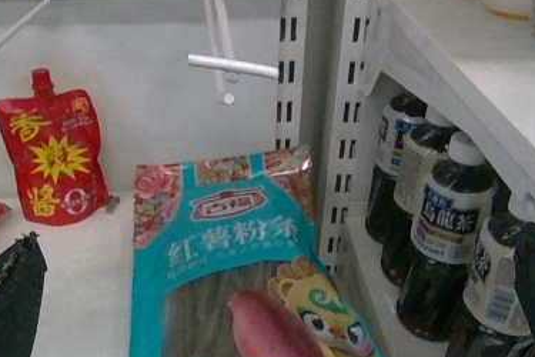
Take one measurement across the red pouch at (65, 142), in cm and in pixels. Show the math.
Real span: about 9.4 cm
Opposite edges: (10, 159), (99, 133)
Span in pixels = sqrt((99 - 10)^2 + (159 - 133)^2) = 93 px
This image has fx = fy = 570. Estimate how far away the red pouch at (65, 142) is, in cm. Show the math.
Depth = focal length * real span / span in pixels = 570 * 9.4 / 93 = 57.6 cm
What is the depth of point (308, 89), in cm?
67.5
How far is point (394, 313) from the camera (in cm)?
57.9
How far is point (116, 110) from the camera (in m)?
0.62
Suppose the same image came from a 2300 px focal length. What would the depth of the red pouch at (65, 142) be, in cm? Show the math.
Depth = focal length * real span / span in pixels = 2300 * 9.4 / 93 = 232.5 cm
